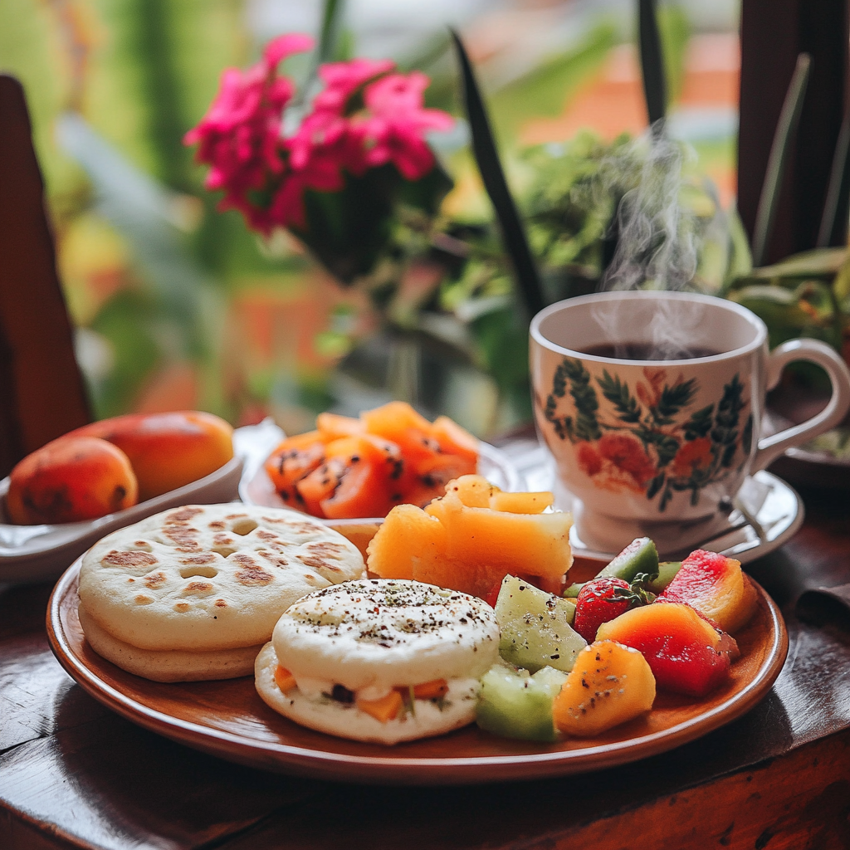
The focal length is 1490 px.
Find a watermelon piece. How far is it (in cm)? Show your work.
Pixel: (675, 647)
Edge pixels: (612, 620), (728, 672)
Size in the image = √((728 − 612)² + (672 − 620)²) = 127 px
Real size ≈ 4.6 cm
Distance = focal length × real size ÷ size in the image = 1490 × 4.6 ÷ 127 = 54.0 cm
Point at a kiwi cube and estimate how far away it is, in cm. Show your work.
Pixel: (535, 627)
Edge pixels: (501, 582), (569, 670)
Size in the image = √((569 − 501)² + (670 − 582)²) = 111 px
Real size ≈ 4.1 cm
Distance = focal length × real size ÷ size in the image = 1490 × 4.1 ÷ 111 = 55.0 cm
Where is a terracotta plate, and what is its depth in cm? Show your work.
Pixel: (403, 764)
Edge pixels: (57, 657), (760, 698)
Size in the image = √((760 − 57)² + (698 − 657)²) = 704 px
Real size ≈ 24.4 cm
Distance = focal length × real size ÷ size in the image = 1490 × 24.4 ÷ 704 = 51.6 cm
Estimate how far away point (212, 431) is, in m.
0.745
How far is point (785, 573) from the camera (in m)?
0.683
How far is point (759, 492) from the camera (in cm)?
73.3
